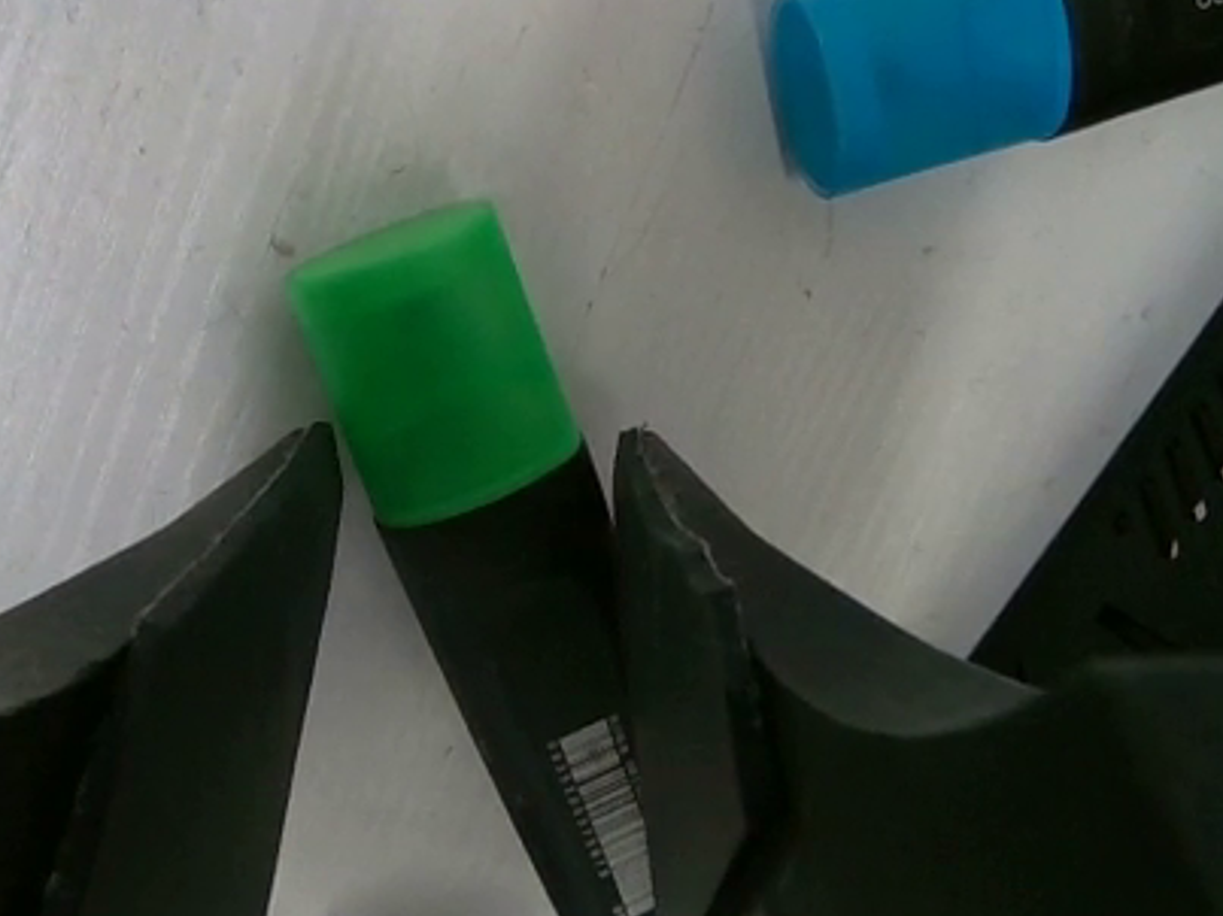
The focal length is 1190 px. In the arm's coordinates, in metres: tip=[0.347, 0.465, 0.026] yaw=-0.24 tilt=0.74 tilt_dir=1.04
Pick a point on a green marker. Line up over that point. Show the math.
Green marker: at (438, 374)
Going straight down, the gripper lands at: (472, 456)
Gap right in the image ≈ -0.007 m
Gap up in the image ≈ 0.014 m
Image right, in the arm's axes = (cos(yaw), sin(yaw)) = (cos(-0.24), sin(-0.24)) = (0.971, -0.238)
Image up, in the arm's axes = (-sin(yaw), cos(yaw)) = (0.238, 0.971)
Move = gap right × image right + gap up × image up = -0.007 × (0.971, -0.238) + 0.014 × (0.238, 0.971) = (-0.003, 0.015) m
Goal = tip + move = (0.347, 0.465) + (-0.003, 0.015) = (0.344, 0.480) m
Distance to move = √((-0.003)² + 0.015²) = 0.015 m
Lined up before moving (within 0.02 m)? 0.015 < 0.02, so yes
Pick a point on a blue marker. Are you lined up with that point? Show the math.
Blue marker: at (918, 68)
Going straight down, the gripper lands at: (472, 456)
Gap right in the image ≈ 0.049 m
Gap up in the image ≈ 0.048 m
Image right, in the arm's axes = (cos(yaw), sin(yaw)) = (cos(-0.24), sin(-0.24)) = (0.971, -0.238)
Image up, in the arm's axes = (-sin(yaw), cos(yaw)) = (0.238, 0.971)
Move = gap right × image right + gap up × image up = 0.049 × (0.971, -0.238) + 0.048 × (0.238, 0.971) = (0.059, 0.035) m
Goal = tip + move = (0.347, 0.465) + (0.059, 0.035) = (0.406, 0.500) m
Distance to move = √(0.059² + 0.035²) = 0.069 m
Lined up (within 0.02 m)? 0.069 ≥ 0.02, so no
